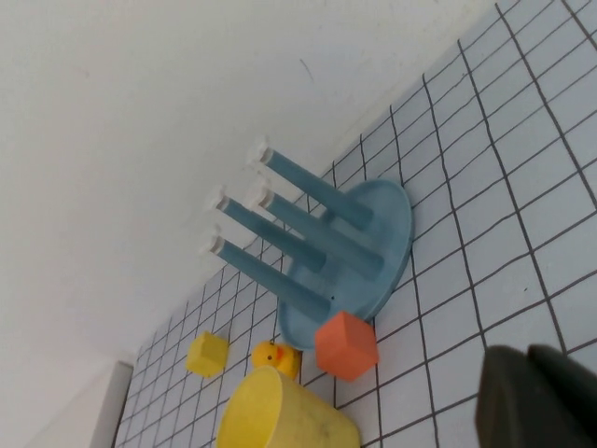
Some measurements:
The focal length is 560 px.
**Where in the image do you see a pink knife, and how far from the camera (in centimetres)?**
Not in frame

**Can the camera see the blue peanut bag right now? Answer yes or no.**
No

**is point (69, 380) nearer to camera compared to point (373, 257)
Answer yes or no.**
No

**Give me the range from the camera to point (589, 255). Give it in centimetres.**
About 32.0 cm

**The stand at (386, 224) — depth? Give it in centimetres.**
About 48.2 cm

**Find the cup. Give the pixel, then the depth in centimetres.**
(280, 415), 35.3 cm

